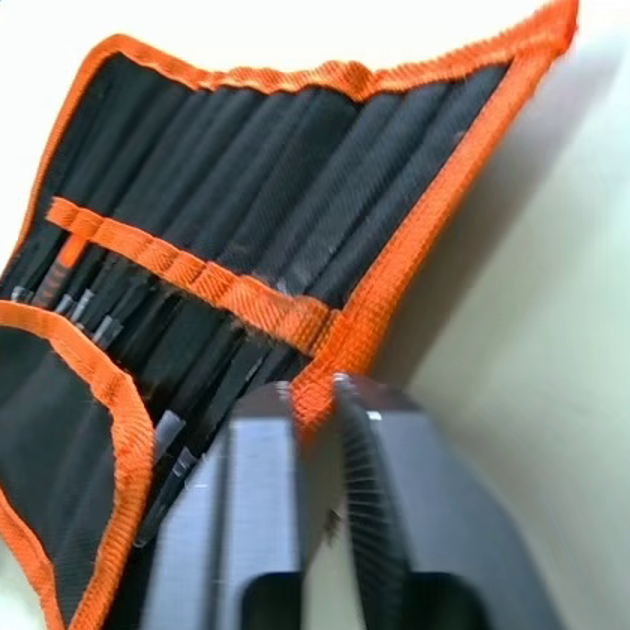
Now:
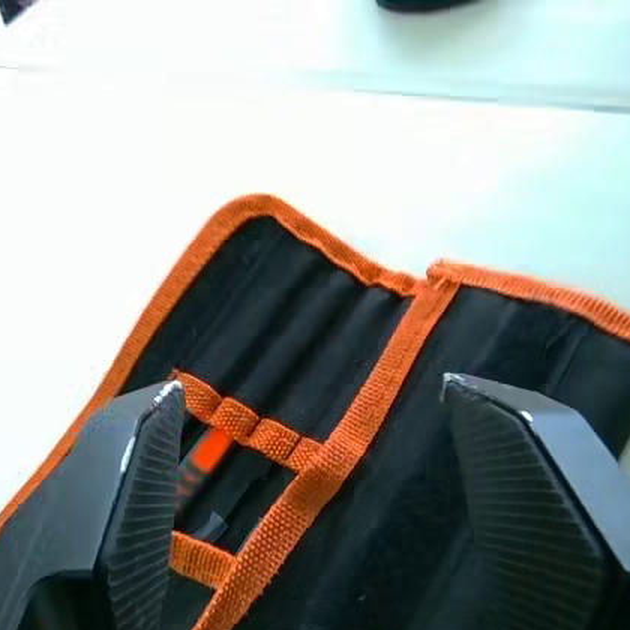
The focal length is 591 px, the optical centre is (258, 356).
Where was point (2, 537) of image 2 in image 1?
on the gripper
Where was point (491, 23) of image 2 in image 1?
out of view
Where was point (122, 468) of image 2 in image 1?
on the gripper
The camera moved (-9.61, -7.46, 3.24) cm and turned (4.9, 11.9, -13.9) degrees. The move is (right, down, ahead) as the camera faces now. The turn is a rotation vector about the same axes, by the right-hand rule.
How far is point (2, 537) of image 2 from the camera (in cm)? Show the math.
Same point in image 1: it moves with the camera, so can't triangulate
Depth ≈ 6.1 cm
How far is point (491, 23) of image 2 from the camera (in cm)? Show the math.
Same point in image 1: out of view, so can't triangulate
Depth ≈ 24.4 cm
